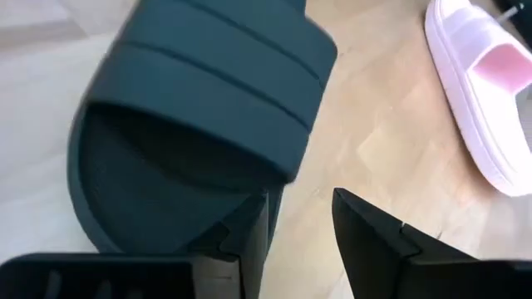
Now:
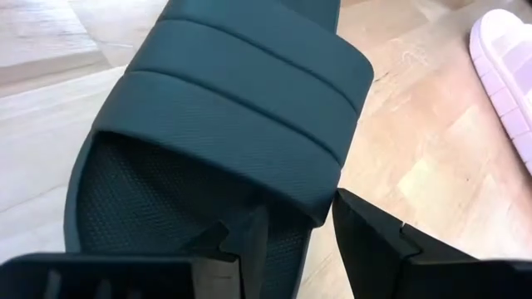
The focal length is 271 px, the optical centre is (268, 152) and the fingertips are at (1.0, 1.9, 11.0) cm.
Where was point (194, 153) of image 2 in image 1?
[186, 123]
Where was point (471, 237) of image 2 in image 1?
[414, 192]
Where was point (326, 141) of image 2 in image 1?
[297, 113]
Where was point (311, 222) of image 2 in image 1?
[284, 179]
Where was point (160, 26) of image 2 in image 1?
[142, 1]
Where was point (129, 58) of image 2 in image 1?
[108, 29]
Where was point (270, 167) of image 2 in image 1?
[254, 136]
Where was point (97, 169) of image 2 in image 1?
[92, 139]
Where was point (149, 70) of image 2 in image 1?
[139, 45]
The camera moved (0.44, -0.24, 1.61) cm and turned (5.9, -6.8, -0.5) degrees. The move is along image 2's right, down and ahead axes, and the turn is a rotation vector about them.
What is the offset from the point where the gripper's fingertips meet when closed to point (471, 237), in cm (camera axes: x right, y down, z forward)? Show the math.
Match in image 1: (414, 192)
Lens distortion: small
With the camera's turn undone = (414, 192) rotated by (-5.9, 6.8, 0.5) degrees = (462, 227)
Parallax in y = 227 - 237 = -10 px
Pixels from centre = 227 - 152 = 75 px
Depth = (focal length · move down - pixels from centre · move ahead) / parallax = (271 · (-0.24) - 75 · 1.61) / (-10) = (-65.04 - 120.75) / (-10) = -185.79 / (-10) = 18.6 cm
Right of the camera ≈ 14.2 cm
Down from the camera ≈ 5.9 cm
Offset = (right, down, depth) - fingertips = (14.2, 5.9, 18.6) - (1.0, 1.9, 11.0) = (13.2, 4.0, 7.6) cm
Would the fingertips close on that exact spot? no
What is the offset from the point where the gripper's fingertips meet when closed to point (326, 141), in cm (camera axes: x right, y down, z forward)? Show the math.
Match in image 1: (297, 113)
Lens distortion: small
With the camera's turn undone = (297, 113) rotated by (-5.9, 6.8, 0.5) degrees = (330, 141)
Parallax in x = 330 - 326 = 4 px, too small to triangulate
Estimated depth ≈ 11.1 cm
Right of the camera = (x - centre x) · depth / focal length = (326 - 268) · 11.1 / 271 = 2.4 cm
Down from the camera = (y - centre y) · depth / focal length = (141 - 152) · 11.1 / 271 = -0.5 cm
Offset = (right, down, depth) - fingertips = (2.4, -0.5, 11.1) - (1.0, 1.9, 11.0) = (1.4, -2.4, 0.1) cm
Would the fingertips close on that exact spot? no
